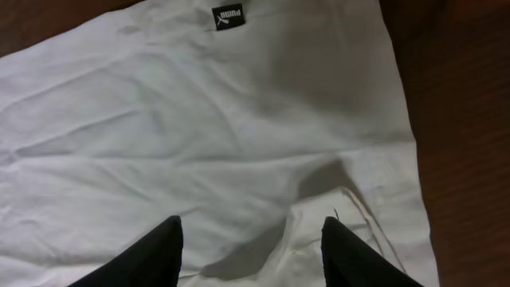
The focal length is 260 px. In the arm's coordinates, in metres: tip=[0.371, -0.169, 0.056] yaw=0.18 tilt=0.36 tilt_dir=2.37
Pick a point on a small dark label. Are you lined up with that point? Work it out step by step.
Small dark label: pixel (229, 15)
Where the gripper would land: (276, 184)
Error right in the image: about -0.029 m
Error up in the image: about 0.100 m
Image right, in the arm's axes = (cos(yaw), sin(yaw)) = (cos(0.18), sin(0.18)) = (0.984, 0.179)
Image up, in the arm's axes = (-sin(yaw), cos(yaw)) = (-0.179, 0.984)
Move = error right * image right + error up * image up = -0.029 * (0.984, 0.179) + 0.100 * (-0.179, 0.984) = (-0.046, 0.093) m
Target = tip + move = (0.371, -0.169) + (-0.046, 0.093) = (0.325, -0.076) m
Length of the move = sqrt((-0.046)^2 + 0.093^2) = 0.104 m
Lined up (within 0.02 m)? 0.104 >= 0.02, so no
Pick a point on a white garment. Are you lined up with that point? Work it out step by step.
White garment: pixel (176, 118)
Where the gripper would land: (276, 184)
Error right in the image: about -0.067 m
Error up in the image: about 0.040 m
Image right, in the arm's axes = (cos(yaw), sin(yaw)) = (cos(0.18), sin(0.18)) = (0.984, 0.179)
Image up, in the arm's axes = (-sin(yaw), cos(yaw)) = (-0.179, 0.984)
Move = error right * image right + error up * image up = -0.067 * (0.984, 0.179) + 0.040 * (-0.179, 0.984) = (-0.073, 0.027) m
Target = tip + move = (0.371, -0.169) + (-0.073, 0.027) = (0.298, -0.142) m
Length of the move = sqrt((-0.073)^2 + 0.027^2) = 0.078 m
Lined up (within 0.02 m)? 0.078 >= 0.02, so no
